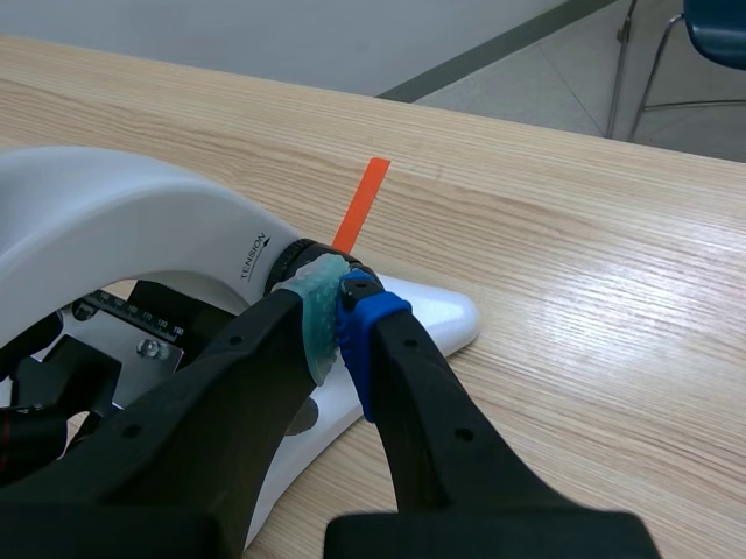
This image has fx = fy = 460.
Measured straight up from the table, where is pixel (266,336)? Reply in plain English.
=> Its height is 280 mm.
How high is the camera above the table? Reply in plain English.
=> The camera is at 363 mm.
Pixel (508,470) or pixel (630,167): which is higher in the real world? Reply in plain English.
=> It's pixel (508,470).
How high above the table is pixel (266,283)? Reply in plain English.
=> Its height is 150 mm.
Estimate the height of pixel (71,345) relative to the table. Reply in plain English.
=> Its height is 190 mm.
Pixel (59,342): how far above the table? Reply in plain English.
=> Its height is 190 mm.
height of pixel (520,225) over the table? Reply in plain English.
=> Its height is 0 mm.
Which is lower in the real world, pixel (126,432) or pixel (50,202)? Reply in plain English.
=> Pixel (50,202) is lower.
